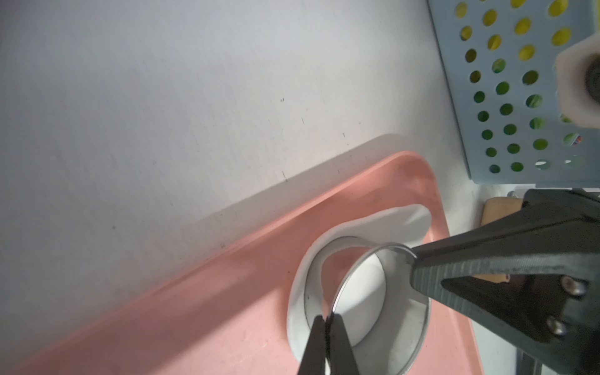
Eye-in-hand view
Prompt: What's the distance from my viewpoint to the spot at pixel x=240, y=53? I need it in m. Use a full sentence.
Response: The estimated depth of the spot at pixel x=240, y=53 from the camera is 0.104 m.

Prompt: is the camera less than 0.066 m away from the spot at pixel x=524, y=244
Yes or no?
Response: no

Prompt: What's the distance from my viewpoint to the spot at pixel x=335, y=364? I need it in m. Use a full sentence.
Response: The spot at pixel x=335, y=364 appears at a camera distance of 0.065 m.

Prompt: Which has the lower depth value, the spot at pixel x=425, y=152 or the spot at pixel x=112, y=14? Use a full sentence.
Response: Out of the spot at pixel x=425, y=152 and the spot at pixel x=112, y=14, closest to the camera is the spot at pixel x=112, y=14.

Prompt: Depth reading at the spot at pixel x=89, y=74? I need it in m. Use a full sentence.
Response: As far as I can tell, the spot at pixel x=89, y=74 is 0.078 m from the camera.

